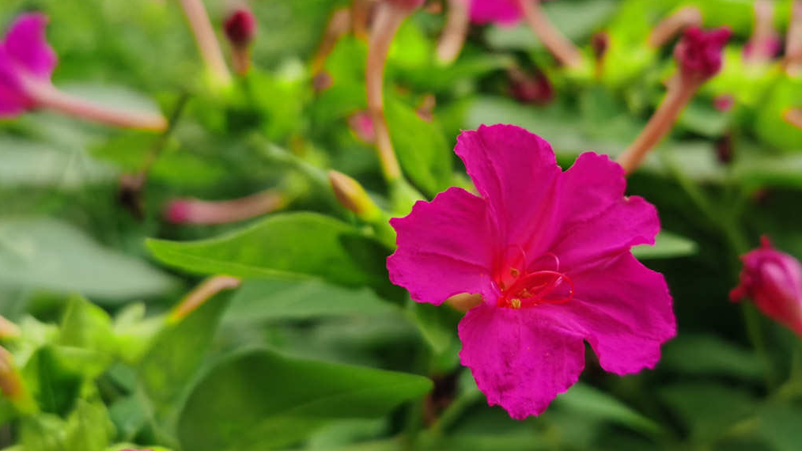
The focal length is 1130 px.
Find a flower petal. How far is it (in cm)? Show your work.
Position in the image: (522, 354)
Edges: (458, 335), (580, 373)
Size in the image = sqrt((580 - 458)^2 + (373 - 335)^2) = 128 px
Physical size: about 1.3 cm
Depth = focal length * physical size / size in the image = 1130 * 1.3 / 128 = 11.5 cm
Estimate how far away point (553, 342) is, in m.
0.118
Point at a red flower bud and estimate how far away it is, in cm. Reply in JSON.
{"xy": [772, 282], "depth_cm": 13.3}
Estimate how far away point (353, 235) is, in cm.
13.3
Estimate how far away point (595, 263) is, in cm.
12.3
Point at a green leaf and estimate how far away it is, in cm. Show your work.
Position in the image: (285, 401)
Edges: (180, 415), (429, 380)
Size in the image = sqrt((429 - 180)^2 + (415 - 380)^2) = 251 px
Physical size: about 3.0 cm
Depth = focal length * physical size / size in the image = 1130 * 3.0 / 251 = 13.5 cm
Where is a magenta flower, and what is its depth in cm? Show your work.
Position in the image: (536, 268)
Edges: (458, 138), (626, 373)
Size in the image = sqrt((626 - 458)^2 + (373 - 138)^2) = 289 px
Physical size: about 3.1 cm
Depth = focal length * physical size / size in the image = 1130 * 3.1 / 289 = 12.1 cm
